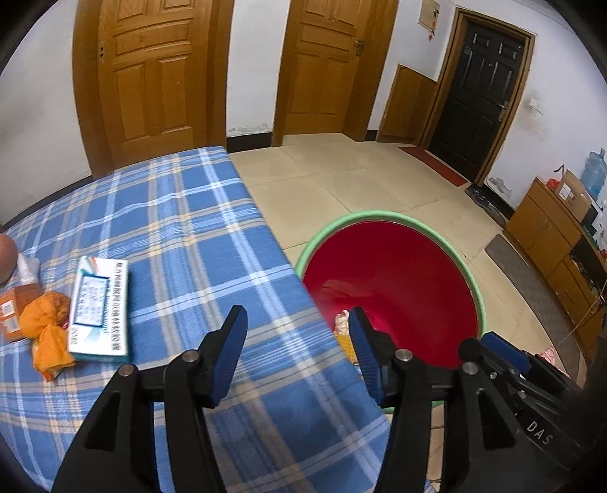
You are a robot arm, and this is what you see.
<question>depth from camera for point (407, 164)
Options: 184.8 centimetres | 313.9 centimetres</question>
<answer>184.8 centimetres</answer>
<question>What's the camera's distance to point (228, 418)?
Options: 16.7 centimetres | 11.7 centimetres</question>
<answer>11.7 centimetres</answer>
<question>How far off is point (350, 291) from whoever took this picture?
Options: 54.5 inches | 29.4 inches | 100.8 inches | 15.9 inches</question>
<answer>15.9 inches</answer>
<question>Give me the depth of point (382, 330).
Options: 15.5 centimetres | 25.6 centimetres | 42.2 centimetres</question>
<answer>42.2 centimetres</answer>
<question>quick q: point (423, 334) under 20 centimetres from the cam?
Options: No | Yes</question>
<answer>No</answer>
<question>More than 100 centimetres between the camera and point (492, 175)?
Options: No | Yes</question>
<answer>Yes</answer>
